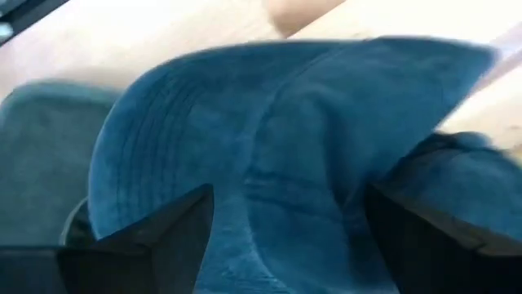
Which way, and how far, should the hand shift sideways to be centered on the blue hat @ (298, 150)?
Answer:
right 5 mm
image from the wrist: is it up or down to get on the blue hat @ (298, 150)
Answer:
up
From this vantage point, how far off is the blue hat @ (298, 150)?
Answer:
about 112 mm
